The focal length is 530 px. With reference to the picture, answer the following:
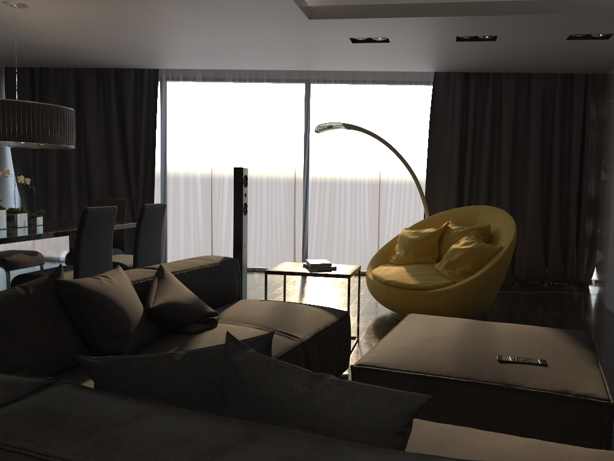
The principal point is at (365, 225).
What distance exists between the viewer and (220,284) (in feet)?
10.7

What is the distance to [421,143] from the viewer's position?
668 cm

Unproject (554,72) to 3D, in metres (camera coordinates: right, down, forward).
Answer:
(2.17, -1.74, 6.03)

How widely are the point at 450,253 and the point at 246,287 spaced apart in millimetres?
1708

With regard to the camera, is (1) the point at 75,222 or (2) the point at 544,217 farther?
(2) the point at 544,217

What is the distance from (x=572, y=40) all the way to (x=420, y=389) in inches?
149

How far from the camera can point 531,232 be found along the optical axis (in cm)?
635

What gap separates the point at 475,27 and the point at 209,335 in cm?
335

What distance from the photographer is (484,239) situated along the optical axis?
4711 mm

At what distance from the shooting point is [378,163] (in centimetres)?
674

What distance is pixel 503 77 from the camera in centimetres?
619

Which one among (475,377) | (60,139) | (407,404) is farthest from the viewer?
(60,139)

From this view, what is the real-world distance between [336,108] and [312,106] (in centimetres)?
30

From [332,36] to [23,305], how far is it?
362cm

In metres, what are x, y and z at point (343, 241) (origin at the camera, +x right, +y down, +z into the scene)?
(-0.27, 0.20, 6.80)

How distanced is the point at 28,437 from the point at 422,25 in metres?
4.13

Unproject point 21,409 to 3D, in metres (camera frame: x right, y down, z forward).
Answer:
(-0.69, 0.37, 1.06)

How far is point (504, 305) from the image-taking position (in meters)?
5.28

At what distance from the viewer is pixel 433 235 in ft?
16.0

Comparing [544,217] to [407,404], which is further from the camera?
[544,217]

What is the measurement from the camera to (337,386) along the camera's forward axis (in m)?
1.13

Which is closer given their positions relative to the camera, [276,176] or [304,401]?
[304,401]

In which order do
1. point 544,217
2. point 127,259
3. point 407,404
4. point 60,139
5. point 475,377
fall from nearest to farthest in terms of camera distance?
point 407,404, point 475,377, point 60,139, point 127,259, point 544,217
